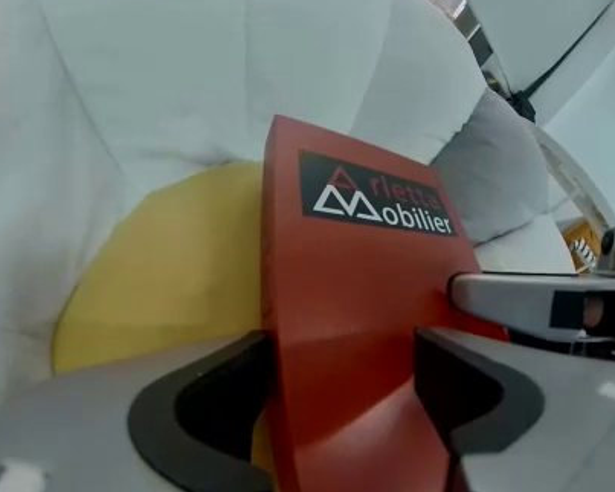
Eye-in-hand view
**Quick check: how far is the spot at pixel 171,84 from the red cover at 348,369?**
0.229 meters

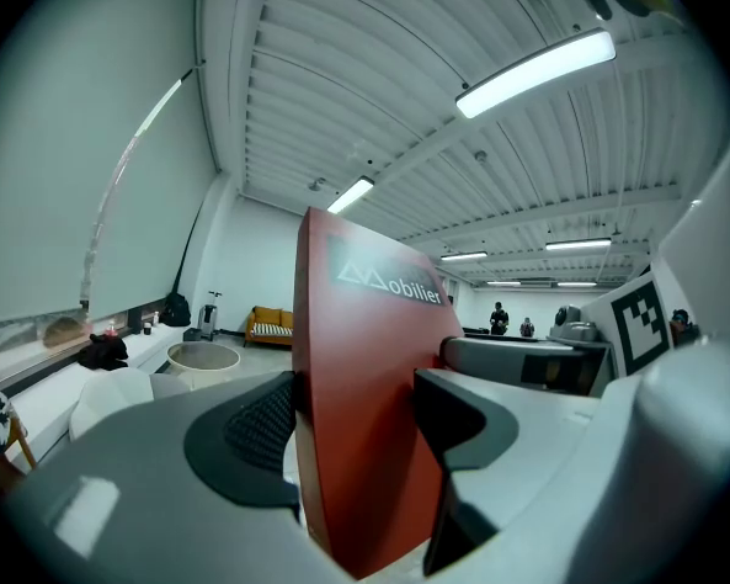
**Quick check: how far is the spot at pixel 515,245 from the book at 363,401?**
4.933 meters

